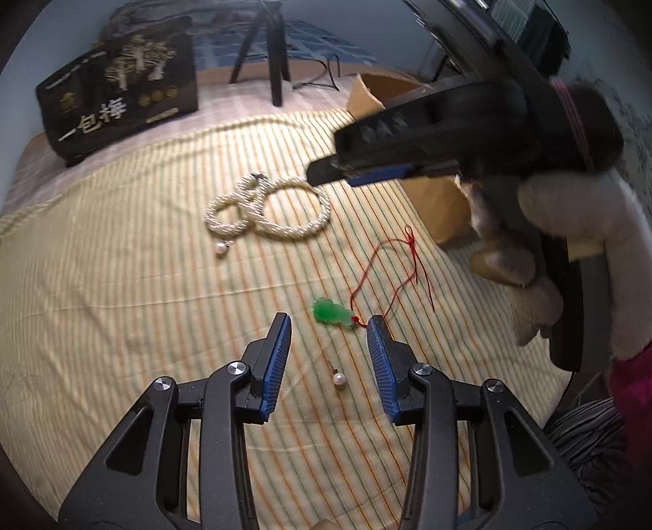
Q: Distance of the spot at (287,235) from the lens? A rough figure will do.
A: 0.20m from the camera.
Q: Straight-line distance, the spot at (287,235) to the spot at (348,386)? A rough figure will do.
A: Best guess: 0.12m.
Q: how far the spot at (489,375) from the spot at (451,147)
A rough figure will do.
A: Somewhere around 0.20m.
